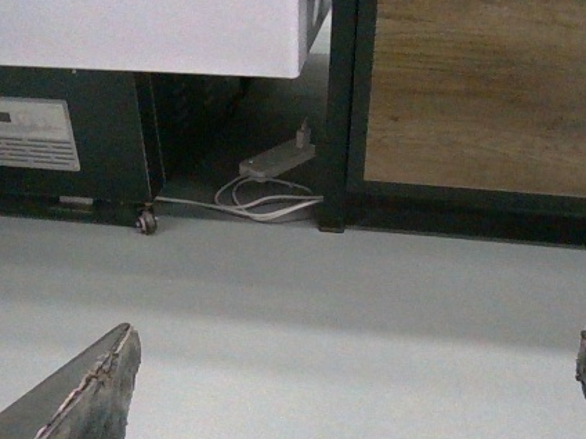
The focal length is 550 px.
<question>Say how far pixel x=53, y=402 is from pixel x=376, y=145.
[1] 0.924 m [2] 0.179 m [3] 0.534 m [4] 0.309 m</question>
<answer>1</answer>
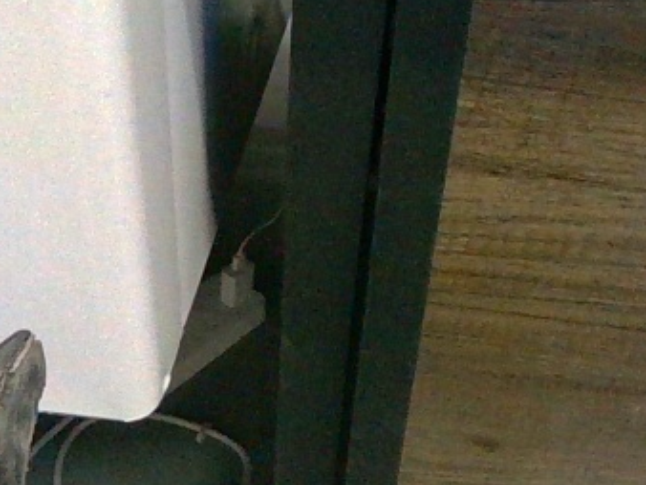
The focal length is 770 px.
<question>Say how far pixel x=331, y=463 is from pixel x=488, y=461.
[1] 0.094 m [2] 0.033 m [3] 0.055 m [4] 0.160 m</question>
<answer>1</answer>
